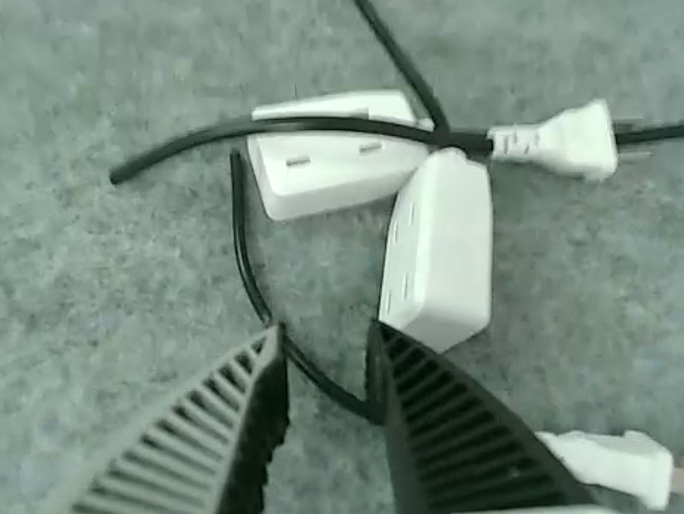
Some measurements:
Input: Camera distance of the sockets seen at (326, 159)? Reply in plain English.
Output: Looking through the camera, the sockets seen at (326, 159) is about 183 mm away.
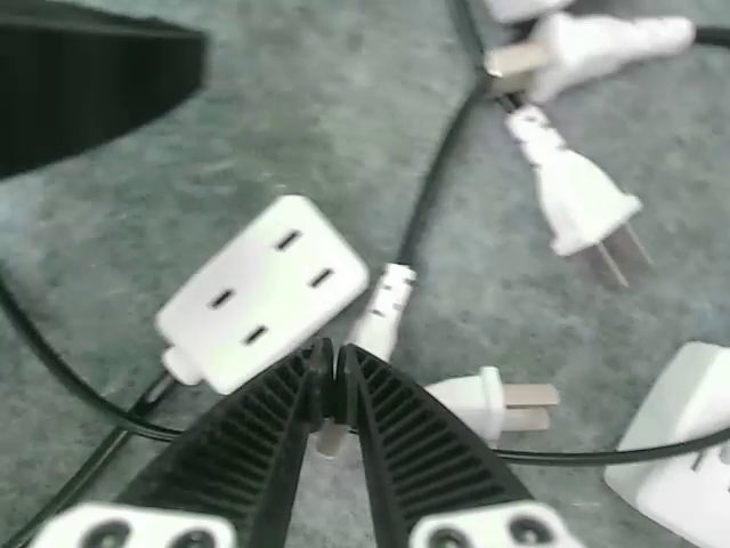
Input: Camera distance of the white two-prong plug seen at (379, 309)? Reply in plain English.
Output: Looking through the camera, the white two-prong plug seen at (379, 309) is about 150 mm away.
